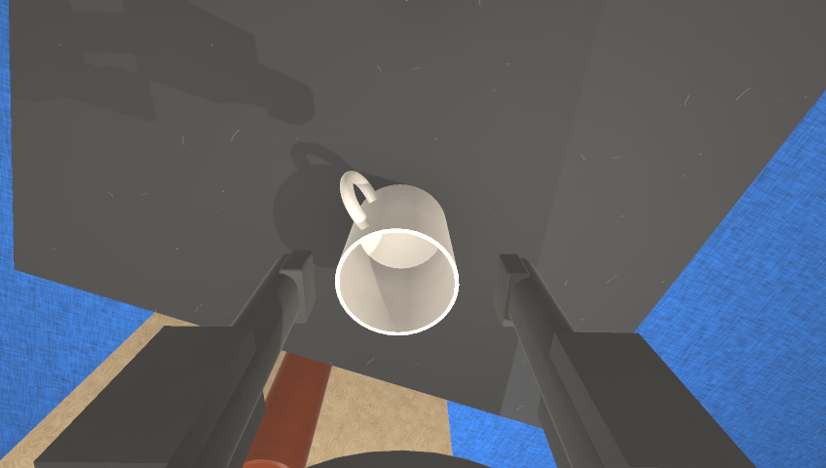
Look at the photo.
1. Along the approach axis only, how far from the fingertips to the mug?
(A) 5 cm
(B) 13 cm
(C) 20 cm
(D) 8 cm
C
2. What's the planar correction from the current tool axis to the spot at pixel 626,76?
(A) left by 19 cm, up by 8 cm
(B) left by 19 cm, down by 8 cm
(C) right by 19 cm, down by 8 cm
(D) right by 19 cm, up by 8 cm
D
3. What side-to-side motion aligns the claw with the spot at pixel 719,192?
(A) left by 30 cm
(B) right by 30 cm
B
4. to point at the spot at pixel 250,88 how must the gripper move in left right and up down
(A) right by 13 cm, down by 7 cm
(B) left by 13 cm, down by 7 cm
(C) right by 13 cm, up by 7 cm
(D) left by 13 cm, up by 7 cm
D
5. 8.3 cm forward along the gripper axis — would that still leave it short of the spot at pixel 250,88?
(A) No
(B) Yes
B
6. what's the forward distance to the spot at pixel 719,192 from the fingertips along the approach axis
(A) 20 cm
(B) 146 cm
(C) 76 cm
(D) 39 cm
A
